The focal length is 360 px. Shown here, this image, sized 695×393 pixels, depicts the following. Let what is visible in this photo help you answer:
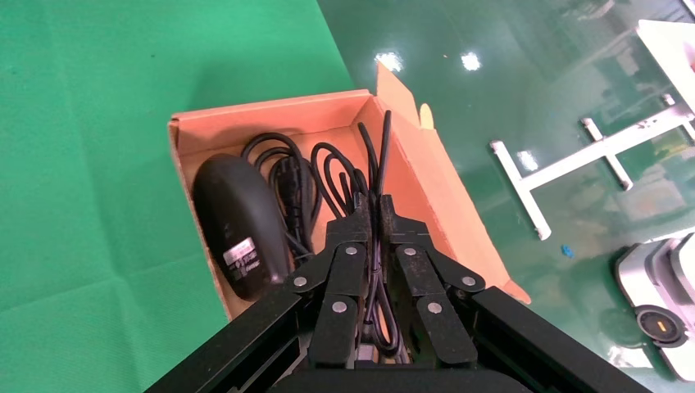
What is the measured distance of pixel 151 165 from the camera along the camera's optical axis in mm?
280

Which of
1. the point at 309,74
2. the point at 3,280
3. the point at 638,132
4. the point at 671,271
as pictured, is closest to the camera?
the point at 3,280

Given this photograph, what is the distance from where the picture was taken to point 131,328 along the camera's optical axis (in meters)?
0.234

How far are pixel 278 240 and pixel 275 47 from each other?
0.820 feet

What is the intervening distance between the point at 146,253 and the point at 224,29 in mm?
242

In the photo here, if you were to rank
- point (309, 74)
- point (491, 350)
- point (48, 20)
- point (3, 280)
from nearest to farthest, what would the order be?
point (491, 350) < point (3, 280) < point (48, 20) < point (309, 74)

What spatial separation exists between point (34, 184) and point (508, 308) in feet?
0.978

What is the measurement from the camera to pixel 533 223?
4.593 ft

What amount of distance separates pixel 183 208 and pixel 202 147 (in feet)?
0.164

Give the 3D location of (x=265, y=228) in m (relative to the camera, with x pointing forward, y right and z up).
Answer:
(0.227, -0.054, -0.017)

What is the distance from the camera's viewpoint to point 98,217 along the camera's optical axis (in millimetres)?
250

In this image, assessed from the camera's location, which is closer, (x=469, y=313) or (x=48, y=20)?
(x=469, y=313)

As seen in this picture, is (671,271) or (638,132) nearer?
(638,132)

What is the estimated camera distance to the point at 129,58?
30.7 cm

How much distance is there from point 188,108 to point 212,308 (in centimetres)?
17.3

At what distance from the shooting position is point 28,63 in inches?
10.61

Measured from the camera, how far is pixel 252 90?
35.1 centimetres

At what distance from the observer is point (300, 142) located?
13.40 inches

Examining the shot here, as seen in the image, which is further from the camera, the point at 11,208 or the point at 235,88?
the point at 235,88

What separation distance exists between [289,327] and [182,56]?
0.323 meters

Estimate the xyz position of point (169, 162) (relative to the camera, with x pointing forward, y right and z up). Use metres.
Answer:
(0.287, -0.146, 0.031)

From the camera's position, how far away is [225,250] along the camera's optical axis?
0.745 feet

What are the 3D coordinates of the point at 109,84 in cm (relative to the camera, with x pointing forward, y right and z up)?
(29.0, -19.7, 9.5)
